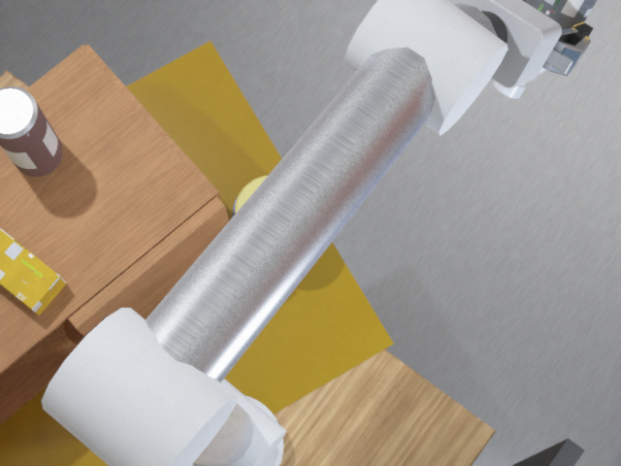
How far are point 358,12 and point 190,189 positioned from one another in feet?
4.403

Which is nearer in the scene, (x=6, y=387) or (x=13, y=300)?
(x=13, y=300)

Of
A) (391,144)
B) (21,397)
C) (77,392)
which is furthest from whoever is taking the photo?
(21,397)

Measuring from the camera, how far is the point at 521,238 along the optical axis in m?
2.495

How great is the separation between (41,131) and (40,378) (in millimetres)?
344

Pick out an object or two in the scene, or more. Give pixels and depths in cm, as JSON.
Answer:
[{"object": "can", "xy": [27, 134], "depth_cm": 123.4}]

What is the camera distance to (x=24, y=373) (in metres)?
1.475

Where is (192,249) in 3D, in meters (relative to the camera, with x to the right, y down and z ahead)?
(-0.127, 0.017, 1.392)

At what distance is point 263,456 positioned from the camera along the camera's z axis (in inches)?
50.66

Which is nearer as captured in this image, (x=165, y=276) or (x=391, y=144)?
(x=391, y=144)

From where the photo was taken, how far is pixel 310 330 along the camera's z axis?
1.492m

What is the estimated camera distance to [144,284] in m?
1.368

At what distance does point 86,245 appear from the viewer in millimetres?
1336

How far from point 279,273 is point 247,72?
5.751 feet

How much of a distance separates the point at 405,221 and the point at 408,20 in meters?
1.557

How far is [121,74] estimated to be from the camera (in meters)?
2.582

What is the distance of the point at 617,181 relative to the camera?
2.522 meters

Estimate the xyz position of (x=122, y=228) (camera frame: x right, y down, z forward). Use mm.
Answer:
(-195, -5, 1340)
